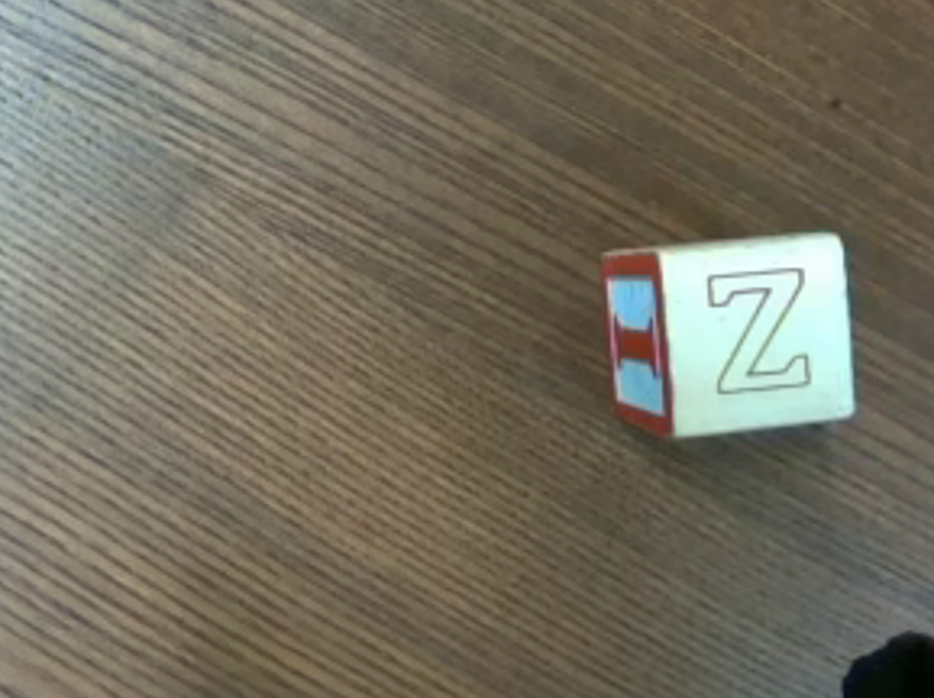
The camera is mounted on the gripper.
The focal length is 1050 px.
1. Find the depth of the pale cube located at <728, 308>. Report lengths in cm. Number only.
16.3
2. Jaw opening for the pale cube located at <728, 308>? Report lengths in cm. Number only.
3.7
